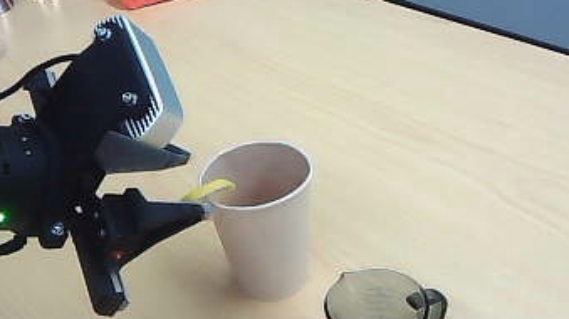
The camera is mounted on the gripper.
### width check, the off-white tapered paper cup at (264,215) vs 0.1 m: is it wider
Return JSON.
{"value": false}

